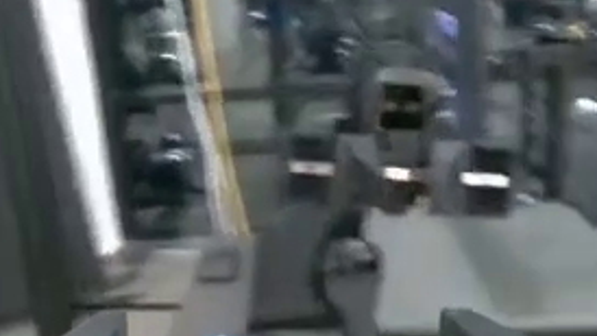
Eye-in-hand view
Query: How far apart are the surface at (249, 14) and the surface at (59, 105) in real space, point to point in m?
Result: 1.17
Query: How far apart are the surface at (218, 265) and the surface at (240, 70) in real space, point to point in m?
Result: 2.70
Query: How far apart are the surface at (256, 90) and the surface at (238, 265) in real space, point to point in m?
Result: 2.68
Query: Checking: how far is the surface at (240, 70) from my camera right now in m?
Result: 4.08
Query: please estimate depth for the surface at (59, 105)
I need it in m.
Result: 3.55
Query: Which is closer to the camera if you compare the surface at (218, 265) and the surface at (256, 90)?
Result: surface at (218, 265)
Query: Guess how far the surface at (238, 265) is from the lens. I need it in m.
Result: 1.48
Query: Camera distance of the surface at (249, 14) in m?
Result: 3.99
